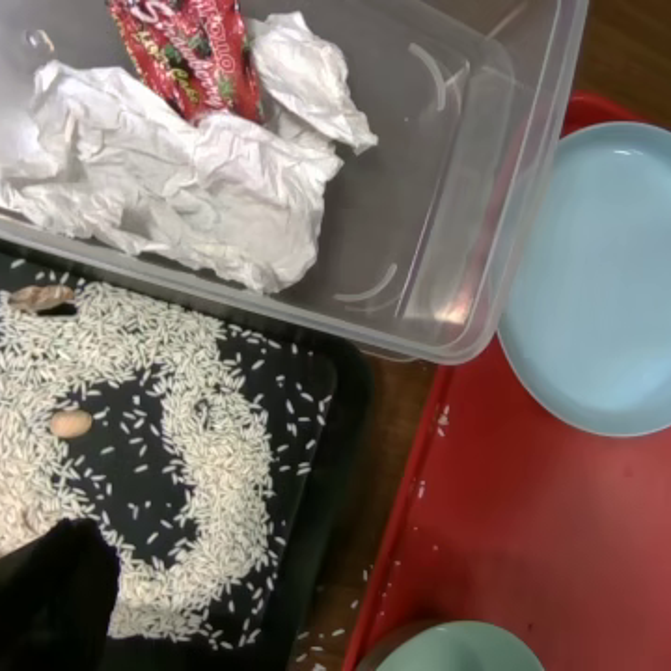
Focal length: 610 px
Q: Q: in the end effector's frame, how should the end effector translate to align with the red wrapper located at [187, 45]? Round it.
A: Left by 10 centimetres, up by 7 centimetres
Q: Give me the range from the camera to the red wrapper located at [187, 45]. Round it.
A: Approx. 27 centimetres
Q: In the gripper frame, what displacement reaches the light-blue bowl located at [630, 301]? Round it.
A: Right by 14 centimetres, down by 7 centimetres, forward by 28 centimetres
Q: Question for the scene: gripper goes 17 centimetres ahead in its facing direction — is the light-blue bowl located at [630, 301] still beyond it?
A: Yep
